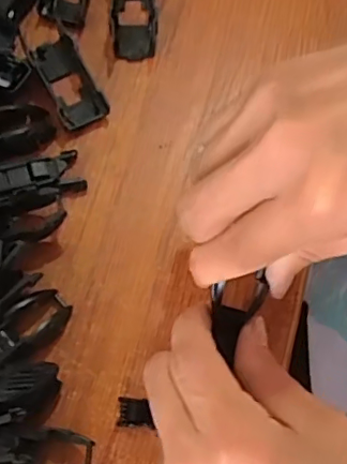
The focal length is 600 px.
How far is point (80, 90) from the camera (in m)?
0.28
